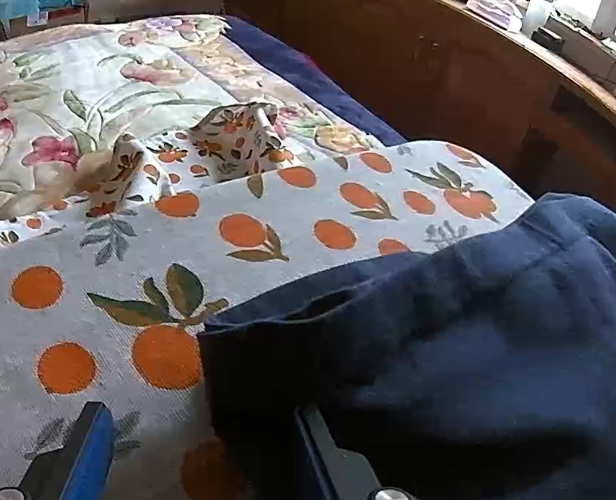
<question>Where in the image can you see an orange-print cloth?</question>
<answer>(x=65, y=340)</answer>
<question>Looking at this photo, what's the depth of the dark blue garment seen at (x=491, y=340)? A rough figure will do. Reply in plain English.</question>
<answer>It's roughly 142 mm from the lens.</answer>
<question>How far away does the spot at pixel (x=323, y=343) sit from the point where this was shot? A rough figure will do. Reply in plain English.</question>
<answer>Close to 121 mm.</answer>
